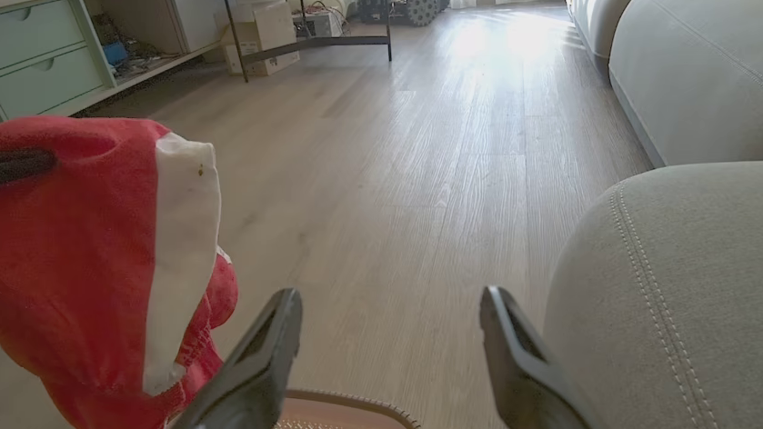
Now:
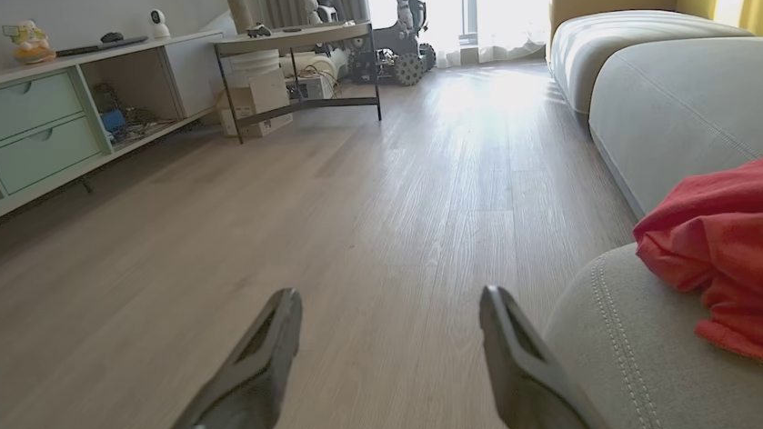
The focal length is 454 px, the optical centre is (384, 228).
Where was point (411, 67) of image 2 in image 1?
[424, 6]
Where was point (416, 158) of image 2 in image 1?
[426, 101]
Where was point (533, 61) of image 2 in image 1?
[552, 4]
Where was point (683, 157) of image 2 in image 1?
[708, 98]
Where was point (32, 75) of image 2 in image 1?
[31, 1]
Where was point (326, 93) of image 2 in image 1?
[334, 31]
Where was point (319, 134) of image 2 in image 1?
[327, 74]
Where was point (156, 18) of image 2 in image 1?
out of view
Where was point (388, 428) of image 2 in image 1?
[394, 357]
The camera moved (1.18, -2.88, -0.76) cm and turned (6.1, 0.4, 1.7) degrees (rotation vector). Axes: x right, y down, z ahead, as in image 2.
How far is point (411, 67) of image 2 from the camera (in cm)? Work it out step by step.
Same point in image 1: (424, 6)
Lens distortion: small
Without the rotation = (424, 6) rotated by (-6.1, -0.4, -1.7) degrees = (413, 62)
Disparity in y = 62 - 67 = -5 px, too small to triangulate
Depth by eye ≈ 314.4 cm
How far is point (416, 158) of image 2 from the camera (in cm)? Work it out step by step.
Same point in image 1: (426, 101)
Lens distortion: small
Without the rotation = (426, 101) rotated by (-6.1, -0.4, -1.7) degrees = (419, 151)
Disparity in y = 151 - 158 = -7 px, too small to triangulate
Depth by eye ≈ 177.4 cm
